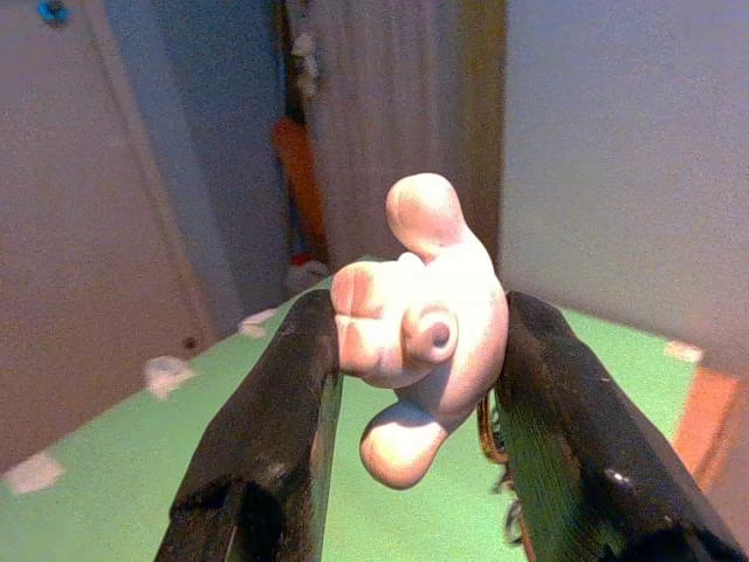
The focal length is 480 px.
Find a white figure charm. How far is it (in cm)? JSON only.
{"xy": [418, 323], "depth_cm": 8.1}
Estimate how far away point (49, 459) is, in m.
0.446
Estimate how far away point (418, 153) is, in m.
0.811
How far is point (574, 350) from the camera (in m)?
0.074
